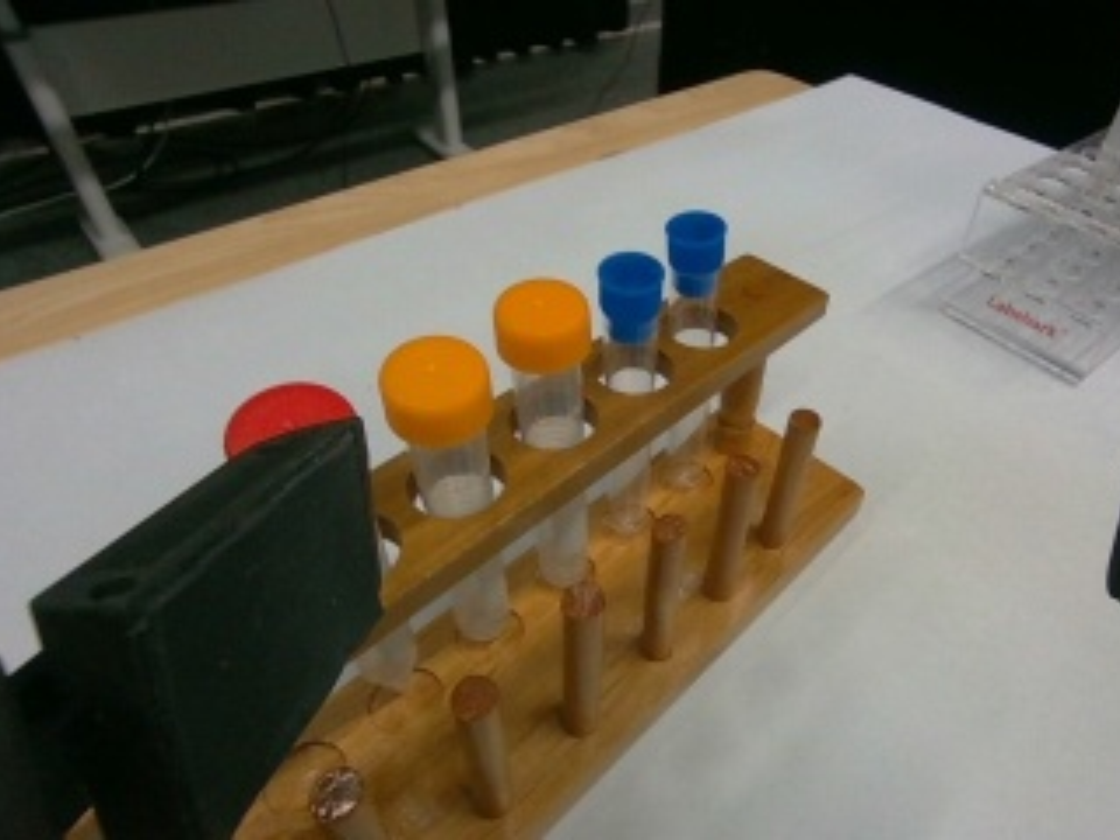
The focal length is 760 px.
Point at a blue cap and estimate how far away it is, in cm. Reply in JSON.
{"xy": [631, 274], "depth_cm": 18.4}
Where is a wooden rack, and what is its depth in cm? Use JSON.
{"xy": [379, 729], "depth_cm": 20.3}
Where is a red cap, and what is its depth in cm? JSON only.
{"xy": [292, 407], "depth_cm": 12.6}
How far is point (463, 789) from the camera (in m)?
0.194
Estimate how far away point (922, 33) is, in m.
1.154
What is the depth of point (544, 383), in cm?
16.9
